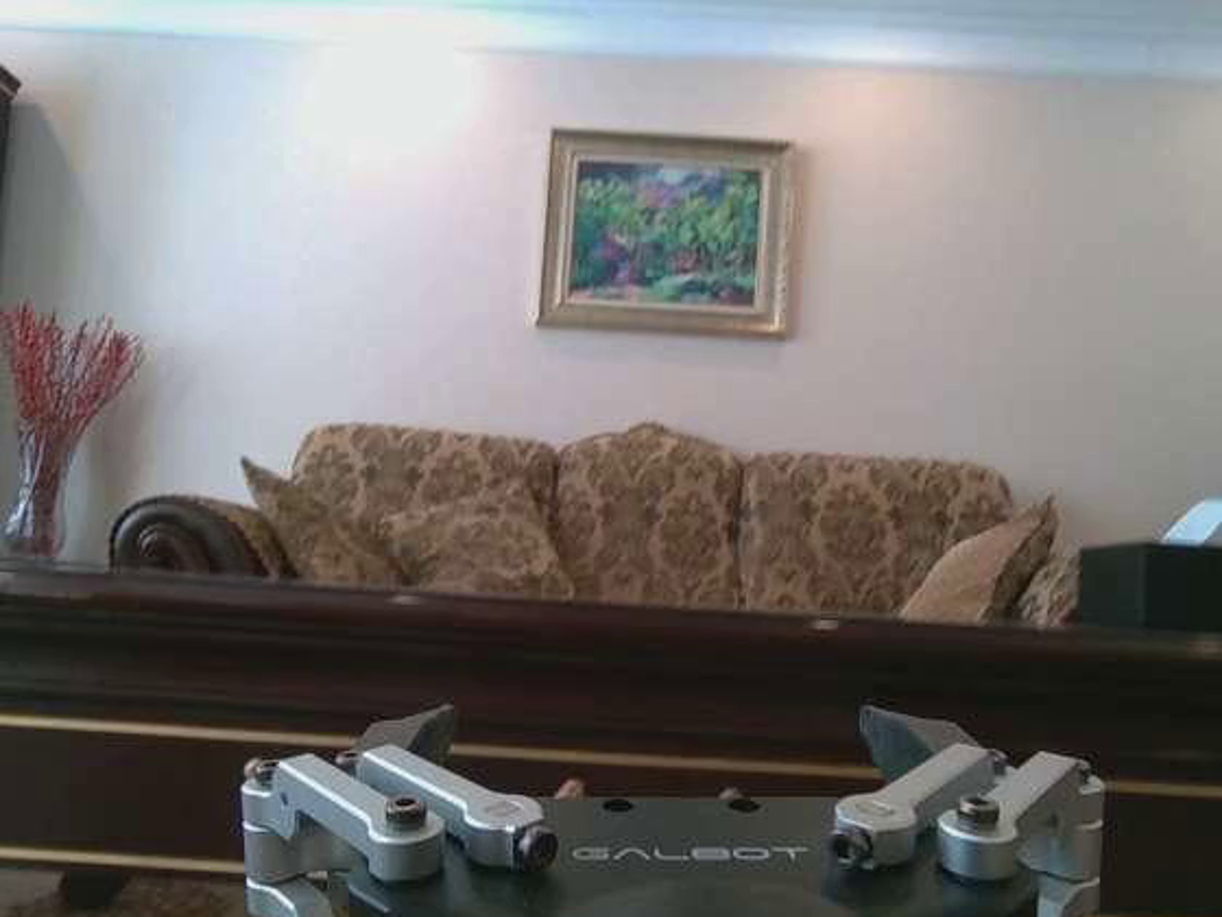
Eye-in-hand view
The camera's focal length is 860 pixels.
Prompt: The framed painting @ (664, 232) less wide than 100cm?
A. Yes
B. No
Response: A.

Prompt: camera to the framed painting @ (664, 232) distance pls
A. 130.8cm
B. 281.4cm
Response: B.

